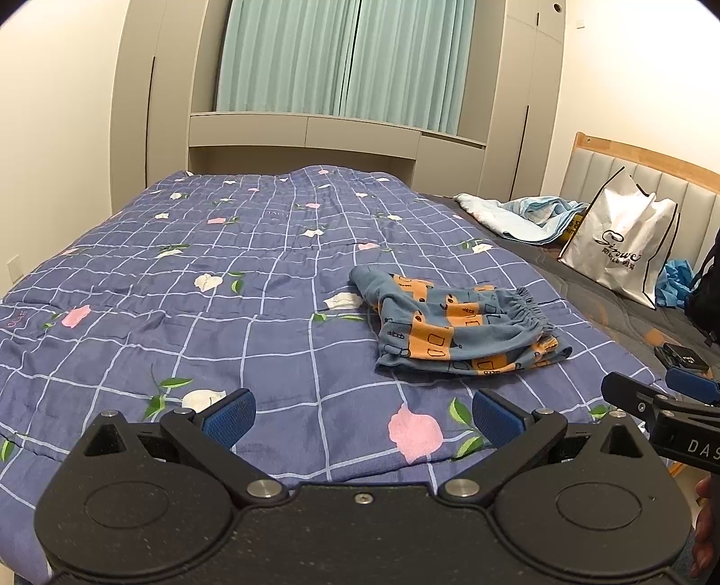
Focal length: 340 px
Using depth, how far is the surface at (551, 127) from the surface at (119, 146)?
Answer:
~285.8 cm
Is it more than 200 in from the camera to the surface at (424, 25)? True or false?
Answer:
False
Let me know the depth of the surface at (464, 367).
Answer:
~29.1 cm
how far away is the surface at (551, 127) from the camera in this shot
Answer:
~188.8 cm
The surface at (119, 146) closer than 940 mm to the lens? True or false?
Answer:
False
